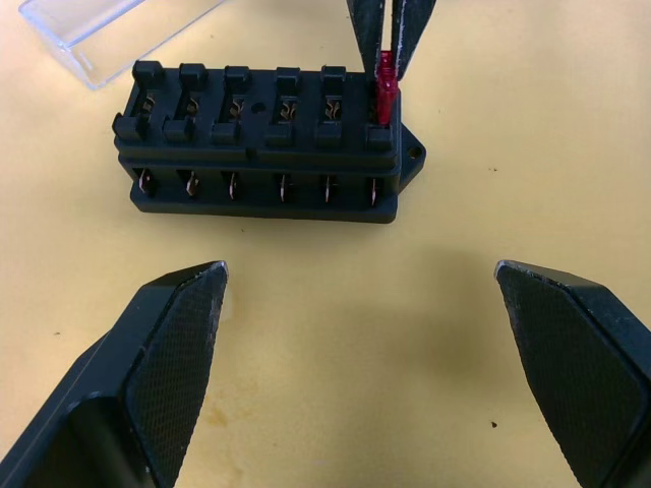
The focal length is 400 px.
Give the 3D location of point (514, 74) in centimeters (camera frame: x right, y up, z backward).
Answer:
(7.4, 6.6, -15.6)

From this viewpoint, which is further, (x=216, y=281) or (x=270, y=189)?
(x=270, y=189)

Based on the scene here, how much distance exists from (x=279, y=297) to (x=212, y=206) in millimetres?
37

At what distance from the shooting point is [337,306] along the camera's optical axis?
0.395 feet

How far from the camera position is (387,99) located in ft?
0.357

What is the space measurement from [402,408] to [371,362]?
0.014m

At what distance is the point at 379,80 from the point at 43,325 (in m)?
0.125

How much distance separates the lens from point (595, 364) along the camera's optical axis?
66 millimetres

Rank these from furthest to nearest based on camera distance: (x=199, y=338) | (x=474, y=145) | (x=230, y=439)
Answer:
(x=474, y=145) > (x=230, y=439) > (x=199, y=338)

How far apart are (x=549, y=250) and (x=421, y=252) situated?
4.0 cm

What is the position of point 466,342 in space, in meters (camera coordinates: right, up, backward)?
(0.040, -0.028, -0.112)

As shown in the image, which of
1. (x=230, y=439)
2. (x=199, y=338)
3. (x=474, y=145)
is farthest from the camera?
(x=474, y=145)

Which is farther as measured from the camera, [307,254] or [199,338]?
[307,254]

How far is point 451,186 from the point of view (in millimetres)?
137

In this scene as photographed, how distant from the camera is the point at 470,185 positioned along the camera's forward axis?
0.449 feet

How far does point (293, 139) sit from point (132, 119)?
48mm

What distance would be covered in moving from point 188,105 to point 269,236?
4.9 cm

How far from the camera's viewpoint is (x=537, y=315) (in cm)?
8.4

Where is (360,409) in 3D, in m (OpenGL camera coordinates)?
(0.009, -0.046, -0.108)

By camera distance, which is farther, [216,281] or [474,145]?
[474,145]

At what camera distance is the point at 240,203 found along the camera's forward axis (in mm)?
128

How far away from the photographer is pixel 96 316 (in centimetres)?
12.2

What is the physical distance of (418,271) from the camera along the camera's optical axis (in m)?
0.123
